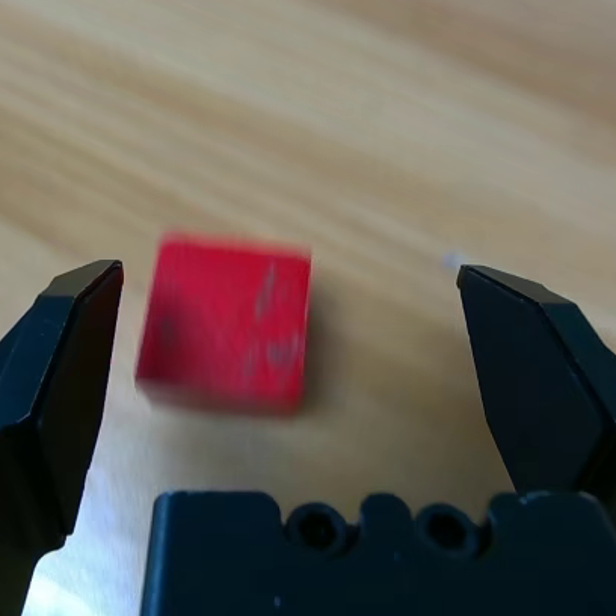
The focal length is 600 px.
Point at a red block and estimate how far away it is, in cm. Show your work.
Pixel: (225, 322)
Endpoints: (146, 313), (305, 336)
Apparent size = √((305 − 146)² + (336 − 313)²) = 161 px
Actual size ≈ 3.8 cm
Distance from the camera = focal length × actual size ÷ apparent size = 600 × 3.8 ÷ 161 = 14.2 cm
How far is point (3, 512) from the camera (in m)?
0.077
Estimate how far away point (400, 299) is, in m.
0.185
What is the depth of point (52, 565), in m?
0.153
